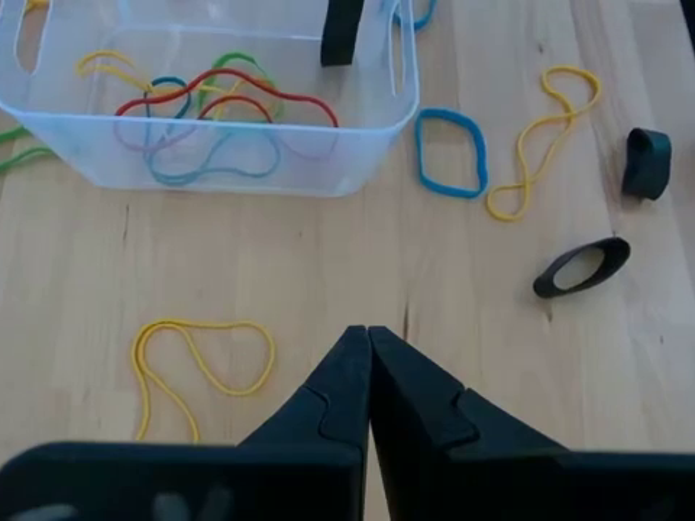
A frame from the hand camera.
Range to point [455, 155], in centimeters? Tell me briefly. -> 31.1 centimeters, roughly.
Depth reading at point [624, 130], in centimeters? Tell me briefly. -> Roughly 34.0 centimeters.
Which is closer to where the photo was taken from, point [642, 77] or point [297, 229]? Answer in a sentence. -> Point [297, 229] sits closer.
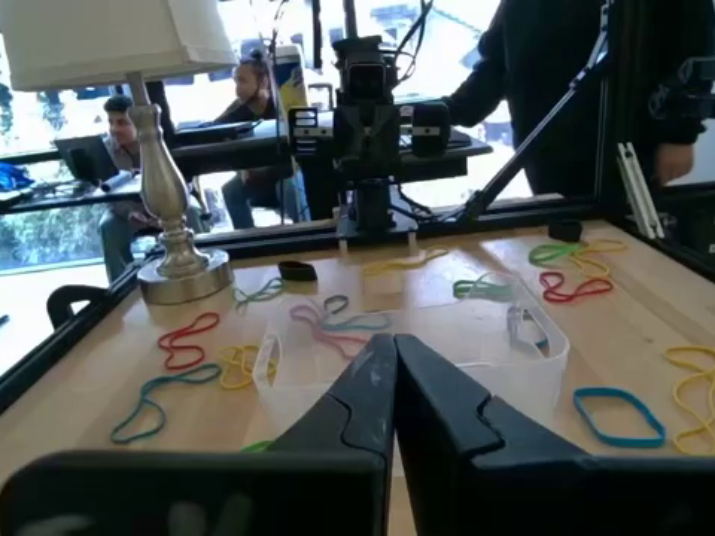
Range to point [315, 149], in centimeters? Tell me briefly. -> 57.0 centimeters, roughly.
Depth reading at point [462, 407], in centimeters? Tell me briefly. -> Roughly 7.1 centimeters.
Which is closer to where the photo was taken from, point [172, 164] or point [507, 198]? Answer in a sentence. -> Point [172, 164] sits closer.
